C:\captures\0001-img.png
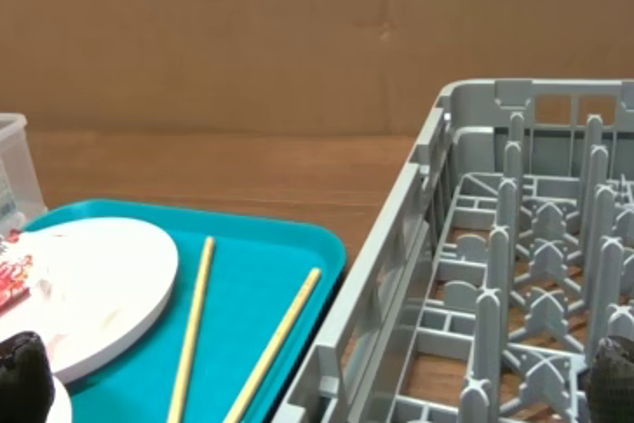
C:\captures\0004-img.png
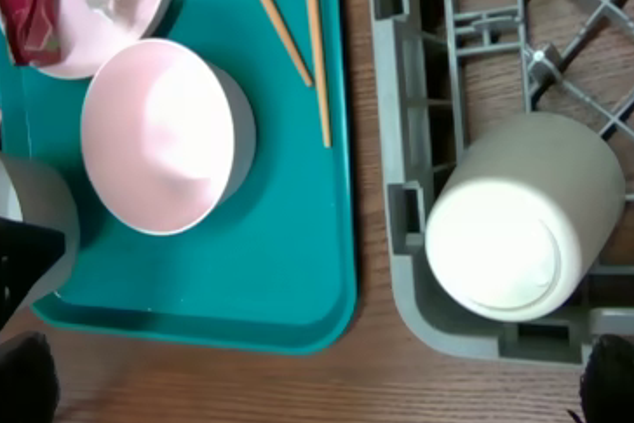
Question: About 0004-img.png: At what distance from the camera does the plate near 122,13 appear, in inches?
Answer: 15.7 in

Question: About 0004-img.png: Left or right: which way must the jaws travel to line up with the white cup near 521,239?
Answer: right

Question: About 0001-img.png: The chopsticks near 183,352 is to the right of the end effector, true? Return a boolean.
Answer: false

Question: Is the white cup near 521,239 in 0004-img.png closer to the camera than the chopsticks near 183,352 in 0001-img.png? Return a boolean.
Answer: true

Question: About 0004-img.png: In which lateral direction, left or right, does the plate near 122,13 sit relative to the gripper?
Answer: left

